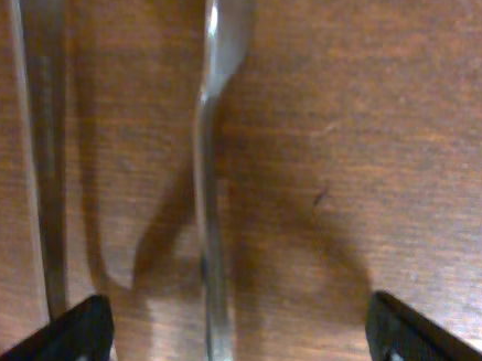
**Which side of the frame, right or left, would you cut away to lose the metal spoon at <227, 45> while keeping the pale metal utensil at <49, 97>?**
right

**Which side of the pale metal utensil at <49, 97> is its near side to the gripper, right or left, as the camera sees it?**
right

